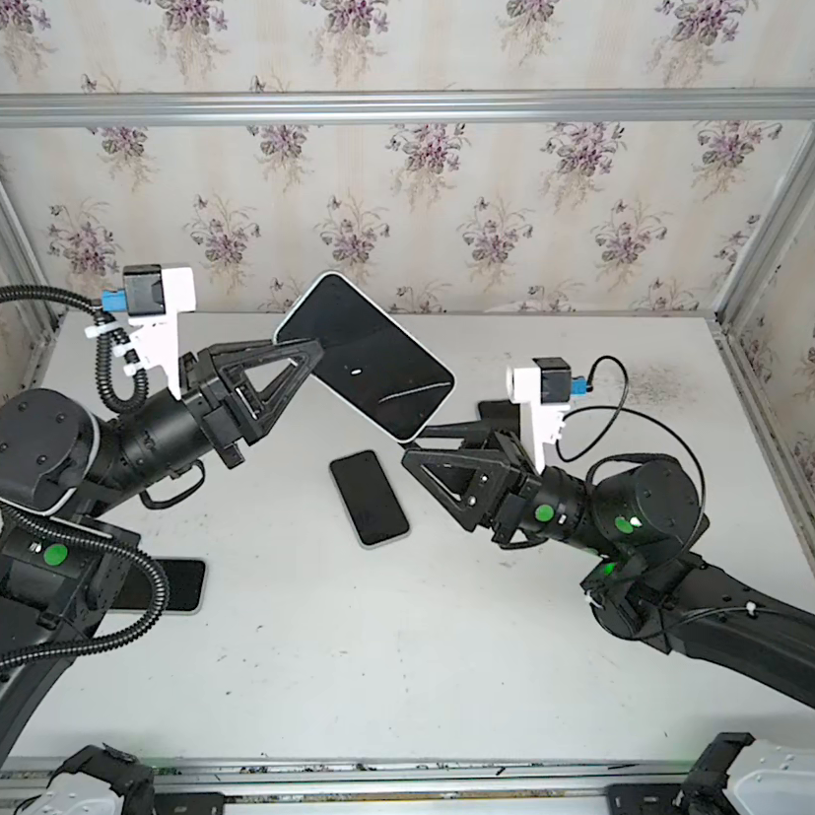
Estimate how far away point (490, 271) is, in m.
1.242
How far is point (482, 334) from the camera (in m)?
1.252
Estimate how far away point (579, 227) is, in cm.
118.2
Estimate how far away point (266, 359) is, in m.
0.519
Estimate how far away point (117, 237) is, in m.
1.179
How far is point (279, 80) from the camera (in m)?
1.010
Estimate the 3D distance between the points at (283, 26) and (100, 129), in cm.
31.9
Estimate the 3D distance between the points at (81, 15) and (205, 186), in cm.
27.9
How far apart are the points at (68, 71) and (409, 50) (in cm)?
47.3
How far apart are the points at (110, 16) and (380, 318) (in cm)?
68.5
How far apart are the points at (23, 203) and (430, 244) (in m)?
0.657
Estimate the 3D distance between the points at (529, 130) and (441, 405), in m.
0.641
